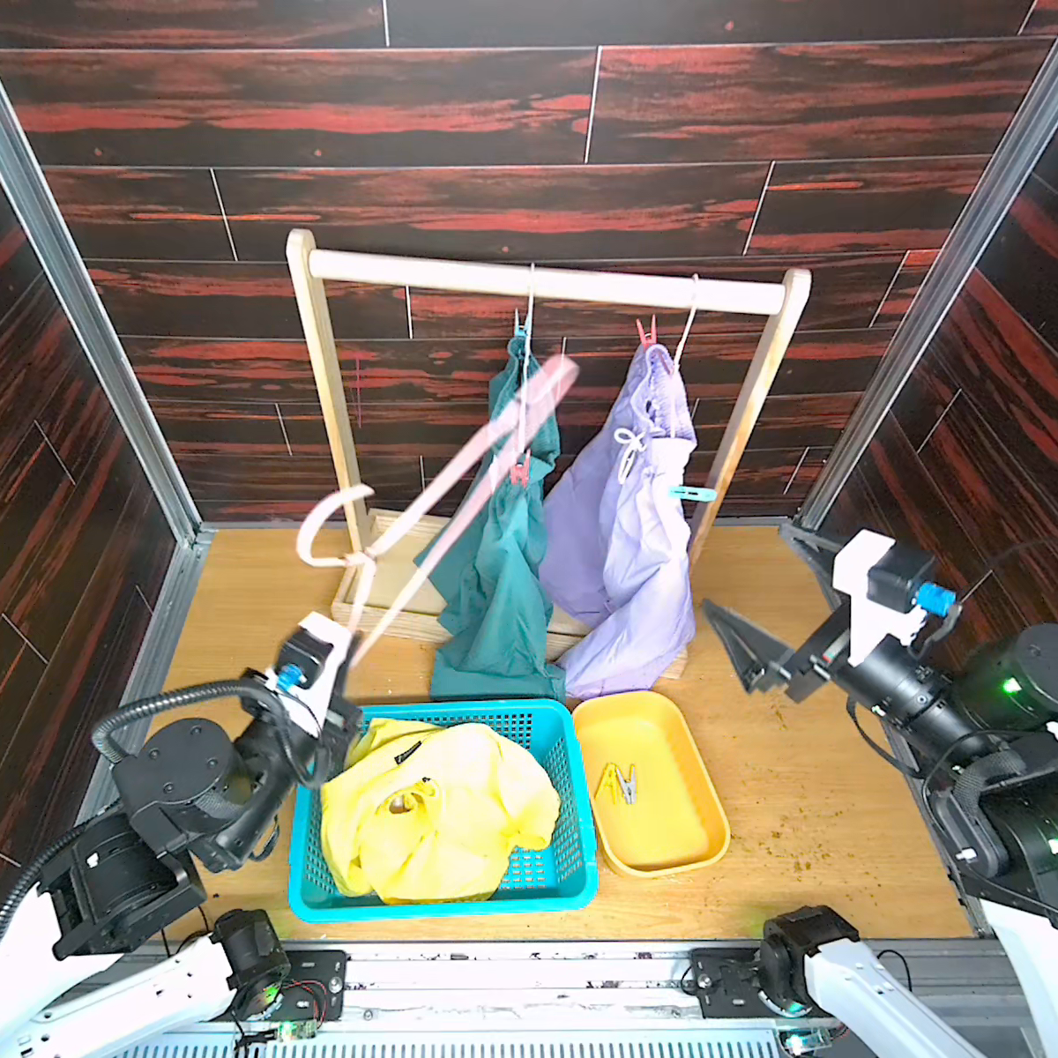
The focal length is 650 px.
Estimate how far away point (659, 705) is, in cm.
91.6
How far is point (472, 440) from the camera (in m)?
0.496
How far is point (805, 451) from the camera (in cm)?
113.9
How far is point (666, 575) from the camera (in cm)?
69.9
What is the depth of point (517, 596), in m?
0.754
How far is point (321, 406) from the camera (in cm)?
84.7
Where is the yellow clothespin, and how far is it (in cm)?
(610, 785), 89.4 cm
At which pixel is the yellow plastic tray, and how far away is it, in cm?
(655, 794), 88.8 cm
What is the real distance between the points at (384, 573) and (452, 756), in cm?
42.9
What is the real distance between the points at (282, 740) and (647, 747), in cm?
62.5
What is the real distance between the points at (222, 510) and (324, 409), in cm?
49.1
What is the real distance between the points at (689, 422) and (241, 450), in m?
0.743
